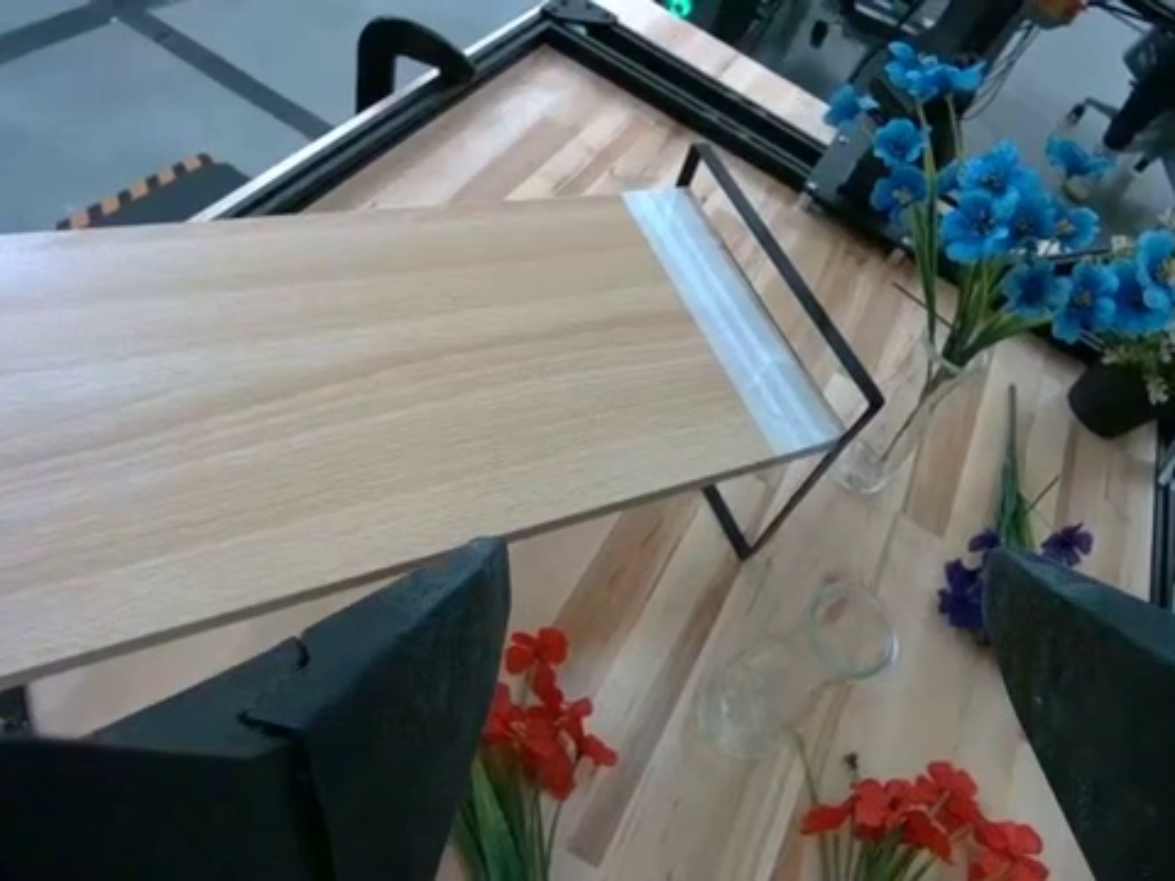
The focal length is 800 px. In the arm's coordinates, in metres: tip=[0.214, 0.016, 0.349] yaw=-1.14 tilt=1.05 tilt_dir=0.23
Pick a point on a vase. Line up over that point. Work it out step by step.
Vase: at (838, 647)
Where the gripper would land: (514, 868)
Offset right in the picture ≈ 0.142 m
Offset up in the picture ≈ 0.106 m
Picture right, in the arm's axes = (cos(yaw), sin(yaw)) = (cos(-1.14), sin(-1.14)) = (0.418, -0.909)
Picture up, in the arm's axes = (-sin(yaw), cos(yaw)) = (0.909, 0.418)
Move = offset right × picture right + offset up × picture up = 0.142 × (0.418, -0.909) + 0.106 × (0.909, 0.418) = (0.156, -0.085) m
Target = tip + move = (0.214, 0.016) + (0.156, -0.085) = (0.370, -0.069) m
Length of the move = √(0.156² + (-0.085)²) = 0.178 m
Lined up to begin with (within 0.02 m)? 0.178 ≥ 0.02, so no
